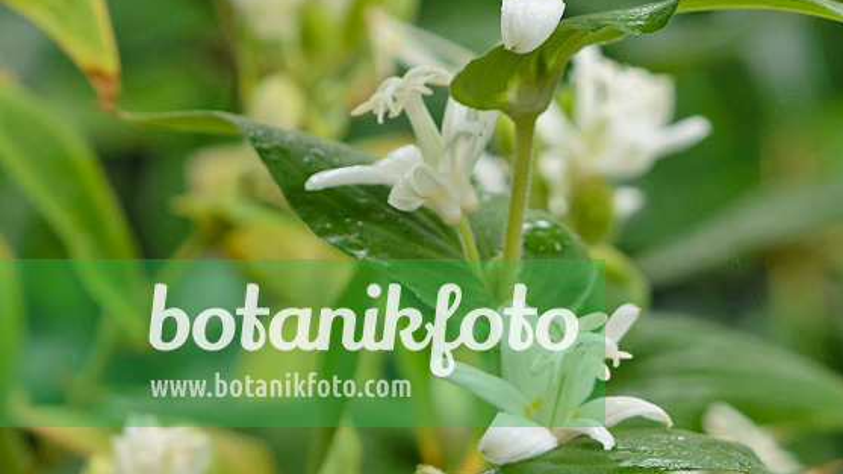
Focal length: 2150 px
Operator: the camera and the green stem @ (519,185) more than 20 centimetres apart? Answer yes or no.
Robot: yes
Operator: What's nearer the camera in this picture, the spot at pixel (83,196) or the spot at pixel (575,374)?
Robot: spot at pixel (575,374)
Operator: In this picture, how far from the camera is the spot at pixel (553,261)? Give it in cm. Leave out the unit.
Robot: 30.0
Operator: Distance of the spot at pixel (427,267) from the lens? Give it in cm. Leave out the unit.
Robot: 28.8
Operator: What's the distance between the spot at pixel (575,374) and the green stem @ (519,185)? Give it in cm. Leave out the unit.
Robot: 2.7
